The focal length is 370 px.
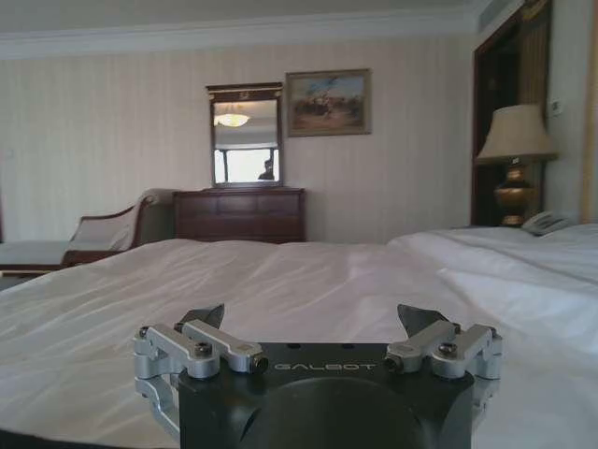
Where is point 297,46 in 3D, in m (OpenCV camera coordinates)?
(0.028, -1.739, 3.482)

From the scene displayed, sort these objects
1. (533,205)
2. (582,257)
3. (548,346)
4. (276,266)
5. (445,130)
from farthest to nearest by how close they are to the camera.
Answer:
(445,130) > (533,205) > (276,266) > (582,257) > (548,346)

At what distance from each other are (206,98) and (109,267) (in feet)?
9.361

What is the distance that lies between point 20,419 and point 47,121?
14.035 feet

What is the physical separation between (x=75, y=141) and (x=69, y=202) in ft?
2.087

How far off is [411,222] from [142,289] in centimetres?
308.9

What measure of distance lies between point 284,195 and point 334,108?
105.6 centimetres

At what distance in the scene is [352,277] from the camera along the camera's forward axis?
3.055ft

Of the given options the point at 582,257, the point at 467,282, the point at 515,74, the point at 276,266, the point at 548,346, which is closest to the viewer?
the point at 548,346

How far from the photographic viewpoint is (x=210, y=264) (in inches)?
43.74

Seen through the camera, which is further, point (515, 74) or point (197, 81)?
point (197, 81)

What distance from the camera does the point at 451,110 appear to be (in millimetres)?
3429

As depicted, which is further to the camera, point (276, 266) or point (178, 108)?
point (178, 108)

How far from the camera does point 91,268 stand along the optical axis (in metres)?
1.074

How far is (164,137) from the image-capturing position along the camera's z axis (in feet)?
12.045

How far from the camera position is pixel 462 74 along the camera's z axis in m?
3.388

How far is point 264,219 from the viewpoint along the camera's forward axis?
317.4 centimetres

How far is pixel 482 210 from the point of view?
334.7 cm

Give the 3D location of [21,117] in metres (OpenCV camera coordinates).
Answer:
(-2.852, -1.153, 3.771)

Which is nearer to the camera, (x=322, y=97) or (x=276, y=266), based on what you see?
(x=276, y=266)

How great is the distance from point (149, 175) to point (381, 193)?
233.7 cm

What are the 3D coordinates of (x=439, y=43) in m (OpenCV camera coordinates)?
(1.351, -1.720, 3.378)

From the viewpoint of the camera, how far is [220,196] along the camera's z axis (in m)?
3.193
